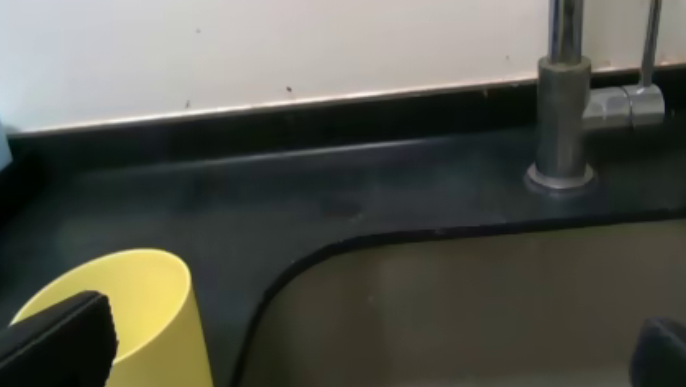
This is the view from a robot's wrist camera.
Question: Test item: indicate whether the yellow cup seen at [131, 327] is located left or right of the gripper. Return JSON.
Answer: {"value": "left"}

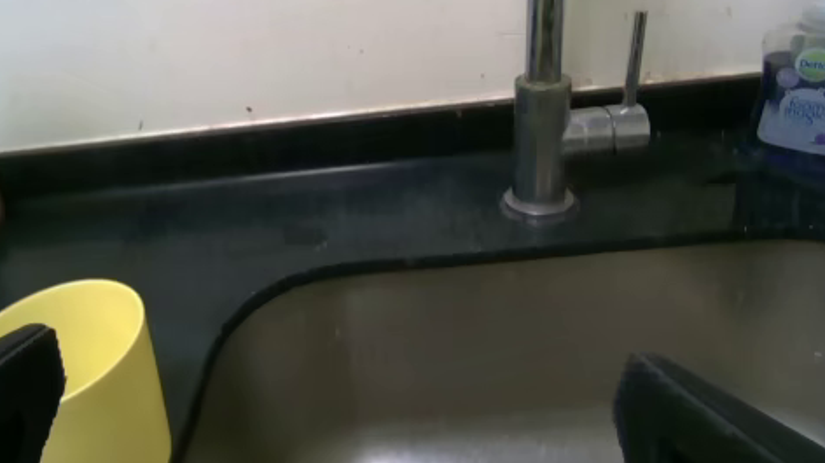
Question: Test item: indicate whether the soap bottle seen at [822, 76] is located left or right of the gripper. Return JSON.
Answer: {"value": "right"}

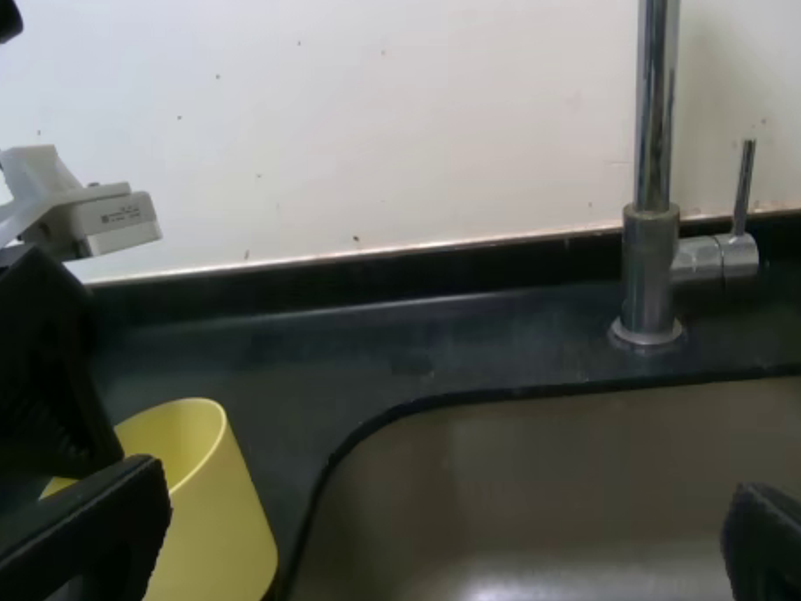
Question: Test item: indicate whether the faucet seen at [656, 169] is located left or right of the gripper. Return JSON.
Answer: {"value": "right"}

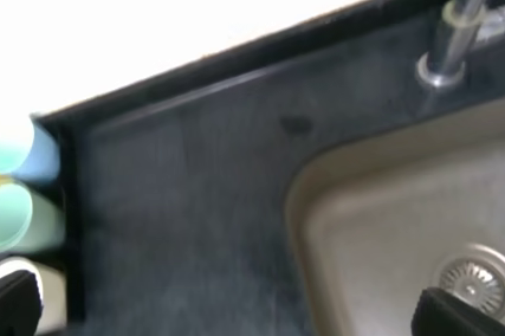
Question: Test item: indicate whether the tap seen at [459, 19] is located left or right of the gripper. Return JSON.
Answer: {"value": "right"}

